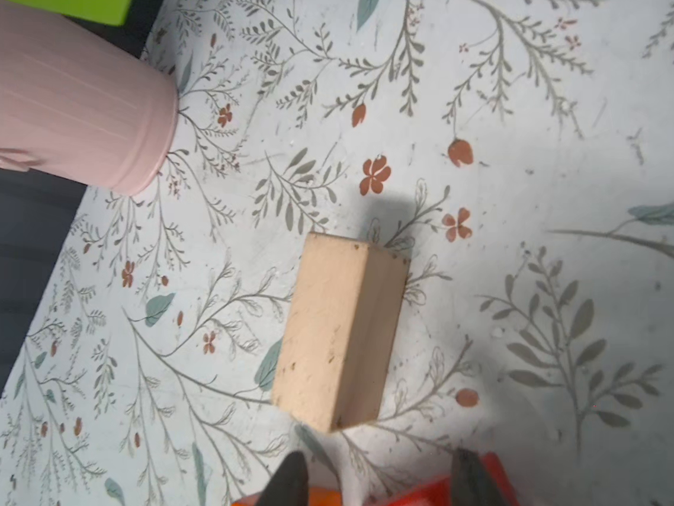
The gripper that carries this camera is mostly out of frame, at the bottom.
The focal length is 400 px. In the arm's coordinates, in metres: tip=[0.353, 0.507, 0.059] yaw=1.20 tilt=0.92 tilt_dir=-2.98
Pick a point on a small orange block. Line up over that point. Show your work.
Small orange block: at (325, 500)
Spot straight below the gripper: (459, 450)
Gap right in the image ≈ -0.053 m
Gap up in the image ≈ -0.021 m
Image right, in the arm's axes = (cos(yaw), sin(yaw)) = (cos(1.20), sin(1.20)) = (0.362, 0.932)
Image up, in the arm's axes = (-sin(yaw), cos(yaw)) = (-0.932, 0.362)
Move = gap right × image right + gap up × image up = -0.053 × (0.362, 0.932) + (-0.021) × (-0.932, 0.362) = (0.000, -0.057) m
Target = tip + move = (0.353, 0.507) + (0.000, -0.057) = (0.353, 0.450) m
Distance to move = √(0.000² + (-0.057)²) = 0.057 m
Lined up to begin with (within 0.02 m)? 0.057 ≥ 0.02, so no
